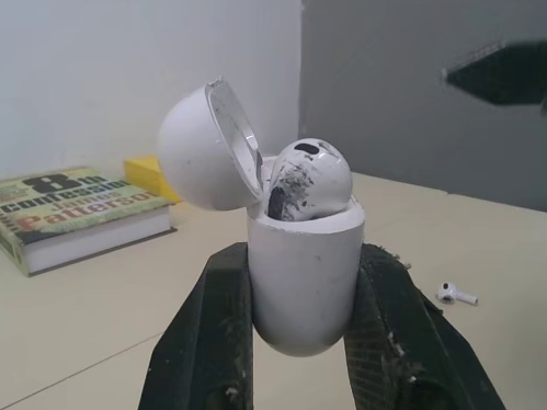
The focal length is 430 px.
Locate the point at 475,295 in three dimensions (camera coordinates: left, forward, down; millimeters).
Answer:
(-167, 357, 75)

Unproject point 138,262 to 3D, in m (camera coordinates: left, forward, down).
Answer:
(0.132, 0.417, 0.057)

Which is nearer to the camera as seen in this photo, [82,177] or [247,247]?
[247,247]

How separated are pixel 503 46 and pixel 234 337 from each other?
0.582 ft

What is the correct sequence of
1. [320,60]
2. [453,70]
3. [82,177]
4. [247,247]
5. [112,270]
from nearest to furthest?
[247,247] → [453,70] → [112,270] → [82,177] → [320,60]

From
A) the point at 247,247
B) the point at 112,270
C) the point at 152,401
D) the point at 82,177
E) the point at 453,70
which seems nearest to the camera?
the point at 152,401

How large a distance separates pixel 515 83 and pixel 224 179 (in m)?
0.167

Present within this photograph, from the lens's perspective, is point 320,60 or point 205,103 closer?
point 205,103

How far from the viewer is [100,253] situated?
0.433 m

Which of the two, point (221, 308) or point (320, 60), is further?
point (320, 60)

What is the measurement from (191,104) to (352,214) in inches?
1.28

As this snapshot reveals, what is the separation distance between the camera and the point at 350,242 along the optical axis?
0.072m

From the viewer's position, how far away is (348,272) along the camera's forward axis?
0.244 ft

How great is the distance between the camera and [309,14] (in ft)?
2.869

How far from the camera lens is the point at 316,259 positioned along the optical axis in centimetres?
7.1

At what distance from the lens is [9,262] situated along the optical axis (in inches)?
16.33

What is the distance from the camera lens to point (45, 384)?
254 mm

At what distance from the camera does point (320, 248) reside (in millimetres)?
70

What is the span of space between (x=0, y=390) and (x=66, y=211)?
24.2 cm

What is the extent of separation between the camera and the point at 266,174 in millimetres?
75

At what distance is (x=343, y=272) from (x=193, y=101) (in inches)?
1.48

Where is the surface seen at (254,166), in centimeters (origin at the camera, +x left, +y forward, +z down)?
(0.3, 7.3, -0.6)

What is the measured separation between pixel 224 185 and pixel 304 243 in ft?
0.052
